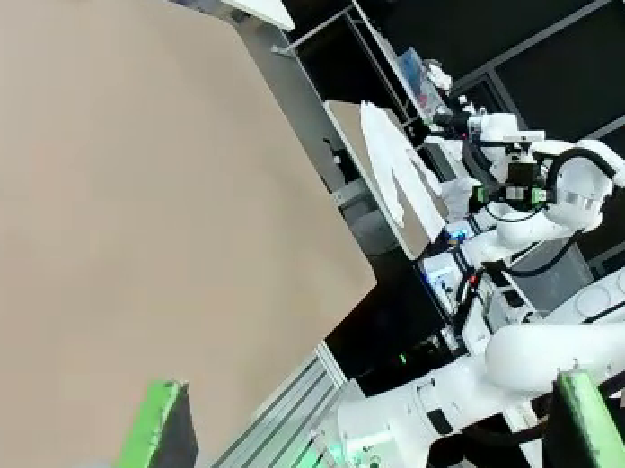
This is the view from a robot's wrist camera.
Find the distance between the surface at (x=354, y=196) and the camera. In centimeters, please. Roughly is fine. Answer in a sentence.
Seen from the camera, the surface at (x=354, y=196) lies at a depth of 225 cm.
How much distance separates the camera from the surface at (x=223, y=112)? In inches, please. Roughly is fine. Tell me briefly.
The surface at (x=223, y=112) sits 39 in from the camera.
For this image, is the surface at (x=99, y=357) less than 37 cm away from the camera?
No
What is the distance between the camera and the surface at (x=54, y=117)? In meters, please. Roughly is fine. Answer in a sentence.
Measured from the camera, the surface at (x=54, y=117) is 0.61 m away.
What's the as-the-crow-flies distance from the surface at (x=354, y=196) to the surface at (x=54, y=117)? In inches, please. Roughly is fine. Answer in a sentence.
The direct distance between the surface at (x=354, y=196) and the surface at (x=54, y=117) works out to 67 in.
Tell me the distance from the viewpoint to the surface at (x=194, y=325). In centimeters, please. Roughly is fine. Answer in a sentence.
From the viewpoint of this photo, the surface at (x=194, y=325) is 65 cm away.
